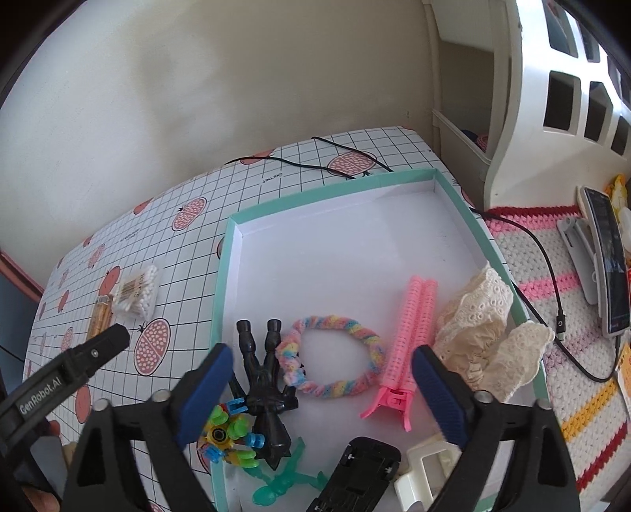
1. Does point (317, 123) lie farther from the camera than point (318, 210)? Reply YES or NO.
YES
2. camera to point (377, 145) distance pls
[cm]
Approx. 32.1 cm
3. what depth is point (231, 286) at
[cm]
Approx. 22.0 cm
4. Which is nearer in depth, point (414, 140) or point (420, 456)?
Point (420, 456)
